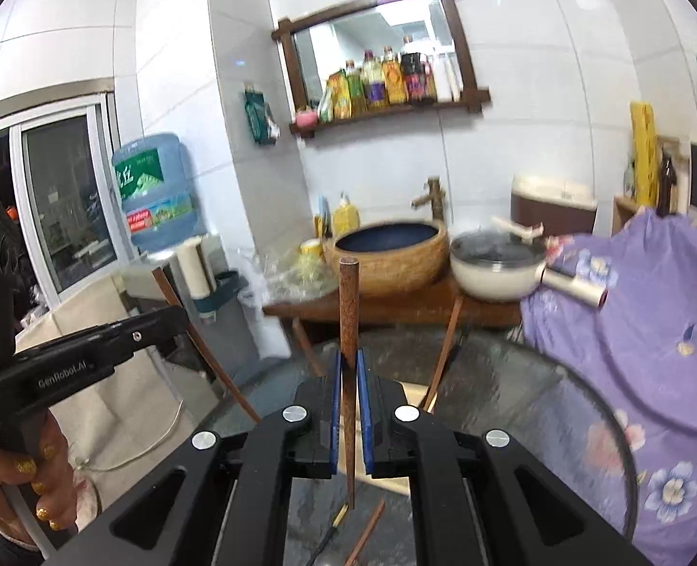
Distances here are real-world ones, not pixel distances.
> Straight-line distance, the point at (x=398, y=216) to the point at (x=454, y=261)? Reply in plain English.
The estimated distance from the point at (x=454, y=261) to the point at (x=398, y=216) is 45 centimeters.
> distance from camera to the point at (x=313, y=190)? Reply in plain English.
The distance from the camera to the point at (x=313, y=190) is 121 centimeters.
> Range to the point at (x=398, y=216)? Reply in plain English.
The camera depth at the point at (x=398, y=216) is 114 centimeters.
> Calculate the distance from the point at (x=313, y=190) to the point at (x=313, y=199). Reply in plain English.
Straight-line distance, the point at (x=313, y=190) to the point at (x=313, y=199): 4 centimeters.
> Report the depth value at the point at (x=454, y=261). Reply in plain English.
The point at (x=454, y=261) lies at roughly 74 centimeters from the camera.
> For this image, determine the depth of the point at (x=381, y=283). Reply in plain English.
Along the camera's viewing axis, the point at (x=381, y=283) is 80 centimeters out.
